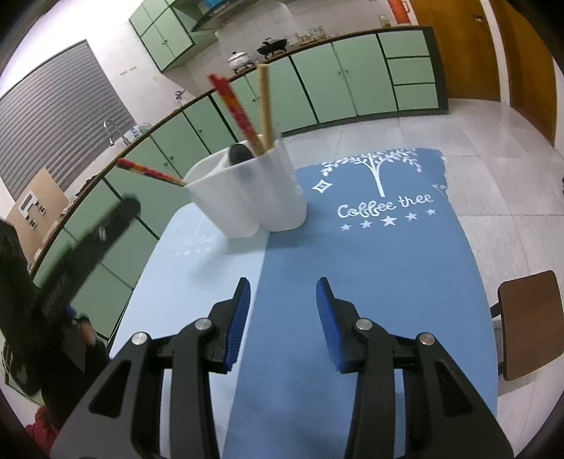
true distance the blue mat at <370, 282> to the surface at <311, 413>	0.142m.
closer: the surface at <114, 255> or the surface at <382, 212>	The surface at <382, 212>.
